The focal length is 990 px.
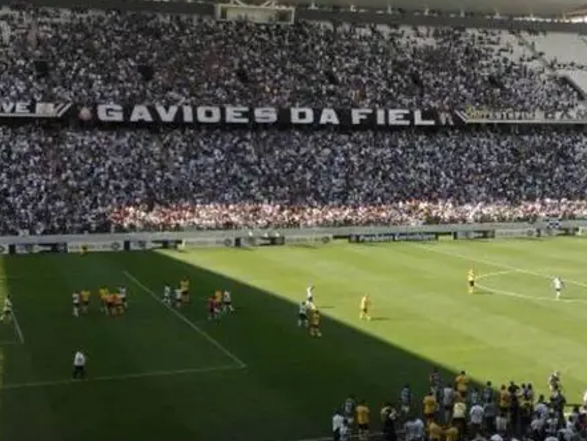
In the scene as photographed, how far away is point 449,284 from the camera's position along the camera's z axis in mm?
42544

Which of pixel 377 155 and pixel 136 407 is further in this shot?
pixel 377 155

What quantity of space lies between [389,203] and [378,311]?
2756 cm

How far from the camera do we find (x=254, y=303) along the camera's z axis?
3817 centimetres

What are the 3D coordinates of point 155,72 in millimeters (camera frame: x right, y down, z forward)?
(-9759, -10422, 70016)

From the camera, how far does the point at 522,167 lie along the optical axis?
232ft

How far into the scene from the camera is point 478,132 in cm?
7449

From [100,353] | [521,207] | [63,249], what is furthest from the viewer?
[521,207]

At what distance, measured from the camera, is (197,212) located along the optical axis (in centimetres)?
5898

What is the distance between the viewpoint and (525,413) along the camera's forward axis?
23091 mm

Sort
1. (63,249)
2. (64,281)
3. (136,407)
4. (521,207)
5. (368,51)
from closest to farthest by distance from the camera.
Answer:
(136,407) → (64,281) → (63,249) → (521,207) → (368,51)

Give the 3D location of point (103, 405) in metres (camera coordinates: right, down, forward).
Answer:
(-4.81, 4.68, 24.99)

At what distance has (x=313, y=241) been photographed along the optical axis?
57.8 meters

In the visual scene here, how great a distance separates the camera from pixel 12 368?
28.4 metres

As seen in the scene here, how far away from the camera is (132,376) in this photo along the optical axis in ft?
91.2

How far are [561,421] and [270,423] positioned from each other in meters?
6.80

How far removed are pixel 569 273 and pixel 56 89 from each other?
36.6m

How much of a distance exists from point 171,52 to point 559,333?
46.0 meters

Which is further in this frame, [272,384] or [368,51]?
[368,51]

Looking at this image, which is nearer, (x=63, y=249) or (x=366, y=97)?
(x=63, y=249)

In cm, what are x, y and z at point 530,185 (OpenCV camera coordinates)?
(1660, -243, 6867)

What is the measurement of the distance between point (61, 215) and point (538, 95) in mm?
39825

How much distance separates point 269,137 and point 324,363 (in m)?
40.8
